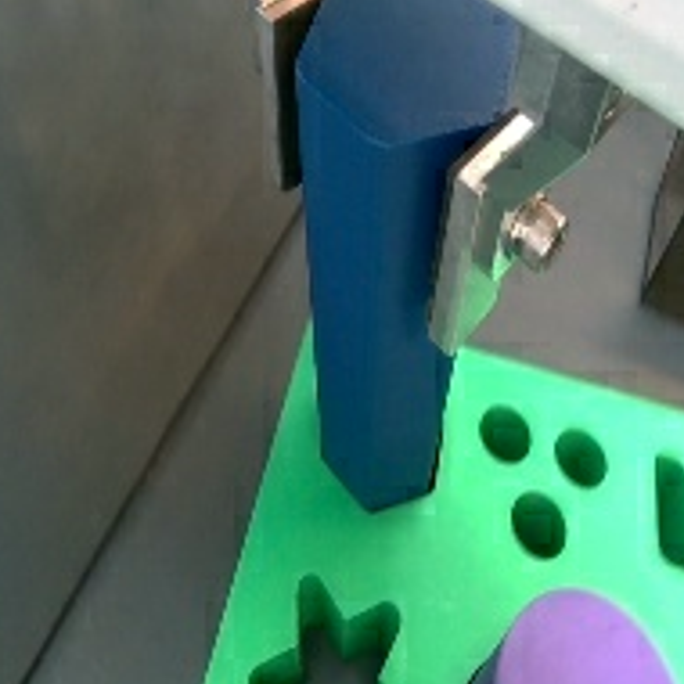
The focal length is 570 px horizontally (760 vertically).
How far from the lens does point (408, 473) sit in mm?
210

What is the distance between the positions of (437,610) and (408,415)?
0.06 meters

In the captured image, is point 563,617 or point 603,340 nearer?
point 563,617

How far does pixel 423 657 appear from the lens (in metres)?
0.20

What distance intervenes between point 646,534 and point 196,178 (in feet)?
0.81

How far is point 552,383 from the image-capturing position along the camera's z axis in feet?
0.82

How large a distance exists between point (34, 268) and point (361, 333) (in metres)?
0.17

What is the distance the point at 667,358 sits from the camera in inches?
12.62

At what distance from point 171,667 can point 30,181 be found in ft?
0.56

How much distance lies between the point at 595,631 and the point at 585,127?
0.349 ft

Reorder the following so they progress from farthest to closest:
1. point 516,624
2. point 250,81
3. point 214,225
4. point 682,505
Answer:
point 250,81 → point 214,225 → point 682,505 → point 516,624

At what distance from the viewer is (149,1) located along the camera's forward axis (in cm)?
29.2

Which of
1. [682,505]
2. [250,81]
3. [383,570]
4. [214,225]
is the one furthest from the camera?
[250,81]

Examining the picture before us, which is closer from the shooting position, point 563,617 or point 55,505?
point 563,617

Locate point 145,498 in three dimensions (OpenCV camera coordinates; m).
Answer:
(-0.095, 0.057, 0.272)

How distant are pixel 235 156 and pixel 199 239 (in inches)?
1.81

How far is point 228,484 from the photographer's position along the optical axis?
27.7cm

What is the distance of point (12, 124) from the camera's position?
0.24 meters

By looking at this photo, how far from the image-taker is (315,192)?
0.474ft

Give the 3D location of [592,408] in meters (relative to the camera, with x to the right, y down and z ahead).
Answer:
(0.109, 0.022, 0.245)

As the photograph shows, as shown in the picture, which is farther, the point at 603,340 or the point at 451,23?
the point at 603,340

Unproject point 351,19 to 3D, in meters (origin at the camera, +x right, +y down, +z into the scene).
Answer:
(0.002, -0.059, 0.137)

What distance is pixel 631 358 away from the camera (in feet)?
1.05
